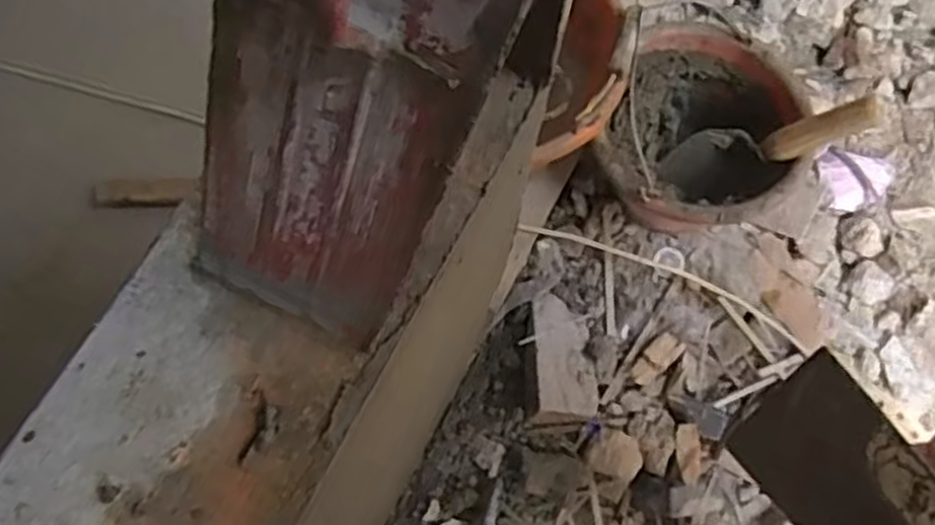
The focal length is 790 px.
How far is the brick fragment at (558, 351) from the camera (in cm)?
93.0
